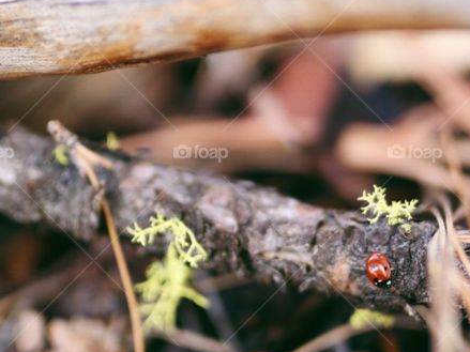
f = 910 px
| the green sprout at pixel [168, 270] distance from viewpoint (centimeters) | 18.4 |
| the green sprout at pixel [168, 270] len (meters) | 0.022 |
